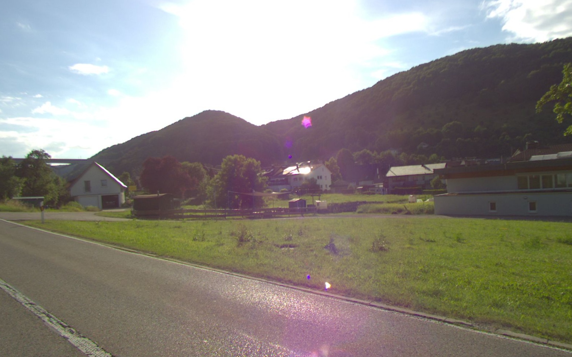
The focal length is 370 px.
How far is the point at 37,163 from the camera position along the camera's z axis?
54.6 metres

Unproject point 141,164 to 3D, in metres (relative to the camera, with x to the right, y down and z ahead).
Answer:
(-30.07, -2.73, 76.85)

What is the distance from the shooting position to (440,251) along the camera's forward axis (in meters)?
11.2

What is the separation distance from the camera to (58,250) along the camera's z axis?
32.1ft

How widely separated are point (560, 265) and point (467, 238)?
794cm

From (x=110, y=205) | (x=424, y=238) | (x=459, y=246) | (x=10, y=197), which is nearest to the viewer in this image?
(x=459, y=246)

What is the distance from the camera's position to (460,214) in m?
35.8

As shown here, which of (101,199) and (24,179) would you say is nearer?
(24,179)

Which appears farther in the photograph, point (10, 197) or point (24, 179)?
point (24, 179)

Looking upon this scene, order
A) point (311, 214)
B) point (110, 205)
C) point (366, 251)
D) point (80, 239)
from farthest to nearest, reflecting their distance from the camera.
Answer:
1. point (110, 205)
2. point (311, 214)
3. point (80, 239)
4. point (366, 251)

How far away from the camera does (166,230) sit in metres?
19.9

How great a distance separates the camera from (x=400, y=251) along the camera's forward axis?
36.1 feet

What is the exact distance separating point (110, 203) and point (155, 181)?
1137 centimetres

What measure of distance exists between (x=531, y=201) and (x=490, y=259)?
27.6 metres

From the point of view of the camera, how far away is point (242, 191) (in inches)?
2281

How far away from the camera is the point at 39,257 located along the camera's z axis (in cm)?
866

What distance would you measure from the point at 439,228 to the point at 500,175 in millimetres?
19240

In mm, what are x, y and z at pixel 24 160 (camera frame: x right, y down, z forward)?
(-37594, -2547, 53444)

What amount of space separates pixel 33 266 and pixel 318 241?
7.93 metres

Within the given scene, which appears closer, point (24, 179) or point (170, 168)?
point (24, 179)

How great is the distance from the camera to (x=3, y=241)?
11718mm

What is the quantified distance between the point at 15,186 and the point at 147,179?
1022 inches

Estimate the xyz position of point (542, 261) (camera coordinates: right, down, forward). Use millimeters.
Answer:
(6573, 2066, 9215)
